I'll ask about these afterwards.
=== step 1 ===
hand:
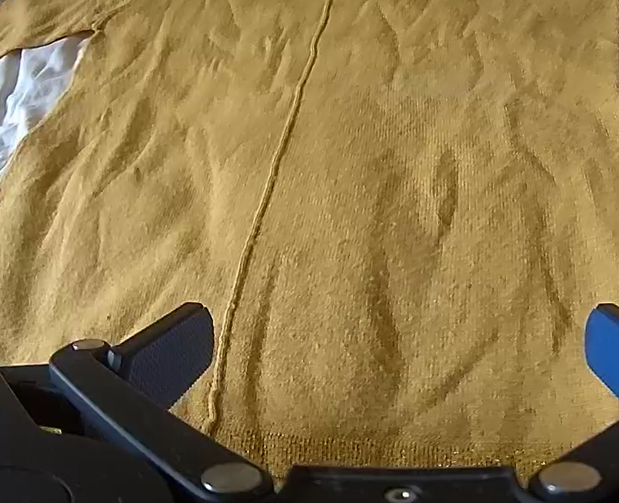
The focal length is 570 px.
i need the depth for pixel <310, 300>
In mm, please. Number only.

239

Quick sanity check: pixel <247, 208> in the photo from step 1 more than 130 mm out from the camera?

yes

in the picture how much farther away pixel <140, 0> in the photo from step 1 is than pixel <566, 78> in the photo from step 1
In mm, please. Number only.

173

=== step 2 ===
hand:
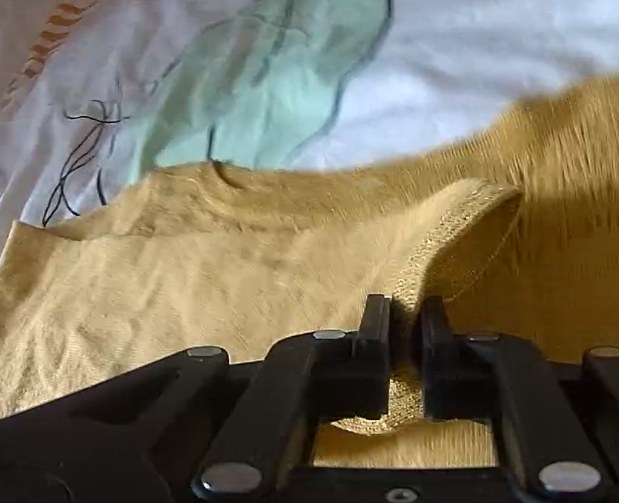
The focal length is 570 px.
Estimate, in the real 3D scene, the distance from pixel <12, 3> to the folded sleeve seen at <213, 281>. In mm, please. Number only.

751

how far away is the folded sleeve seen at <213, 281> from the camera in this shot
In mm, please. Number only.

254

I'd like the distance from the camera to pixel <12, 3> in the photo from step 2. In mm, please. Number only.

744

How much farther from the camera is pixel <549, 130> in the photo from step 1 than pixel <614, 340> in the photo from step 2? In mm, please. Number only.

113

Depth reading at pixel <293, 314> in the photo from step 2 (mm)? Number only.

218

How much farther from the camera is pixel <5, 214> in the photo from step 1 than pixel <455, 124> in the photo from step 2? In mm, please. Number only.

86

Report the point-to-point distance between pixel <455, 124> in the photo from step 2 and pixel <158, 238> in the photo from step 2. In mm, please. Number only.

164

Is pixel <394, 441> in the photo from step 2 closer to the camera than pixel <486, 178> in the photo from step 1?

yes

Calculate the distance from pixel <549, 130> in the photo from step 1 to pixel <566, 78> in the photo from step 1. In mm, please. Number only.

47

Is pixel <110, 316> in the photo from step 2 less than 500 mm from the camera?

yes

